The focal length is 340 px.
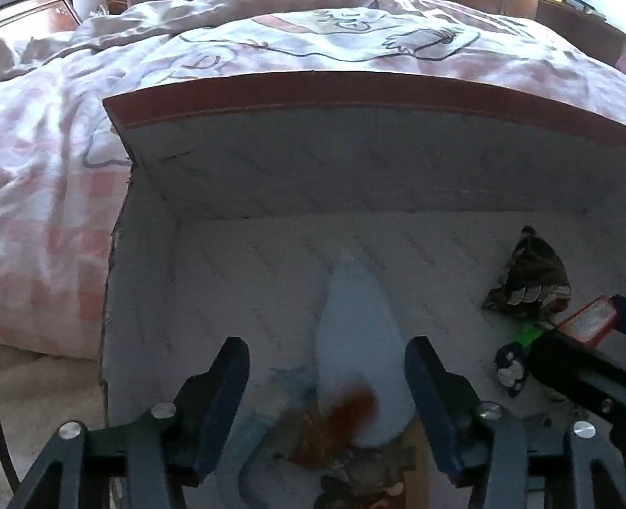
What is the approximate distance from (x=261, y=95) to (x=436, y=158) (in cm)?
8.0

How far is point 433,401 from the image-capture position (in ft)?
0.28

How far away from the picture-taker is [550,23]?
53.52 inches

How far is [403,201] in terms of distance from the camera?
17.1 cm

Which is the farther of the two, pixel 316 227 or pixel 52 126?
pixel 52 126

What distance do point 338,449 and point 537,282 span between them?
11.6 cm

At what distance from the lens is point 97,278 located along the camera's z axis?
15.3cm

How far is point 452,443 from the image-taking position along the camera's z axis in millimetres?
67

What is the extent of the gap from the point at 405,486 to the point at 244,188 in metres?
0.15

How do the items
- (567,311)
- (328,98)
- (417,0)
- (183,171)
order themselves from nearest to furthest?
(328,98) → (183,171) → (567,311) → (417,0)

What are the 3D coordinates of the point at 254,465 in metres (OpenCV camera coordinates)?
(-0.026, 0.091, 0.125)

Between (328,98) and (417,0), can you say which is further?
(417,0)

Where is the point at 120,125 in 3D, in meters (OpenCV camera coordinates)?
(-0.069, -0.046, 0.102)

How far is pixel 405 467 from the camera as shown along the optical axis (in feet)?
0.40

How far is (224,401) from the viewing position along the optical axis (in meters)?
0.09

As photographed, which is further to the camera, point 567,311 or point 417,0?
point 417,0

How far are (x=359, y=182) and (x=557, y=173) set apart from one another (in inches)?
4.33

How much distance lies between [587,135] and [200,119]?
167 mm

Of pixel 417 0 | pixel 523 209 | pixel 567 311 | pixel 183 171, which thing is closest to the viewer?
pixel 183 171

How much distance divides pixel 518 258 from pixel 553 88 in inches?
8.09

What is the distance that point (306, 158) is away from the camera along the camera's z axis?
0.445ft

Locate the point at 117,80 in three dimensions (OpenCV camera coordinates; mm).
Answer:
(-165, -145, 224)

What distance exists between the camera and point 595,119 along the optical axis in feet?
0.34
